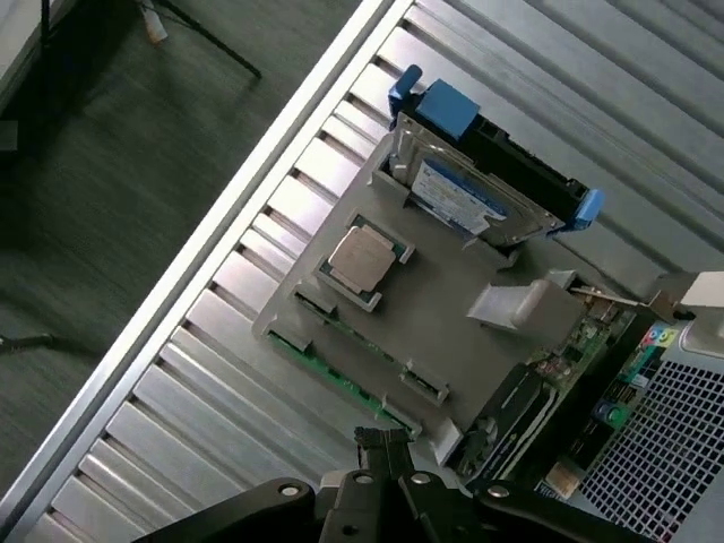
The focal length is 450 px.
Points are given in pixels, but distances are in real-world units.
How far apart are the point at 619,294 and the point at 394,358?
0.20 meters

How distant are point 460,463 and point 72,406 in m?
0.33

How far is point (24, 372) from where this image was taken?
1.25 m

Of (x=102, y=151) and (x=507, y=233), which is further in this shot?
(x=102, y=151)

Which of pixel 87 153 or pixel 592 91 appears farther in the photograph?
pixel 87 153

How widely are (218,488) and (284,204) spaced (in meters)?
0.25

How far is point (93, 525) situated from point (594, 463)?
1.336ft

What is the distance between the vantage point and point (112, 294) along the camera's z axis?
1.25 metres

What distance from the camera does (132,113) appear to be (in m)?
1.27

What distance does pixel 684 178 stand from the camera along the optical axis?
0.37 metres

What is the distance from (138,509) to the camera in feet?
1.24

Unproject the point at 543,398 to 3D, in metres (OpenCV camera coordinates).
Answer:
(0.119, 0.080, 0.289)

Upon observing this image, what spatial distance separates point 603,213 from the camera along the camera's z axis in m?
0.37

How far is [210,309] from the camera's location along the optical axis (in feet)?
1.25

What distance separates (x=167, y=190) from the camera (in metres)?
1.26

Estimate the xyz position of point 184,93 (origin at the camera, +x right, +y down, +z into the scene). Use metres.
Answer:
(-0.507, -0.528, 1.273)

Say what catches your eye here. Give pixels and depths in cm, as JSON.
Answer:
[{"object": "back ram", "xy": [369, 348], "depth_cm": 34.9}, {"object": "table", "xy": [171, 453], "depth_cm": 37.7}, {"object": "floor", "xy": [114, 169], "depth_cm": 126.8}, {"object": "drive", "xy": [464, 191], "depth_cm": 26.7}, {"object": "CPU", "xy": [362, 257], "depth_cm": 35.6}]
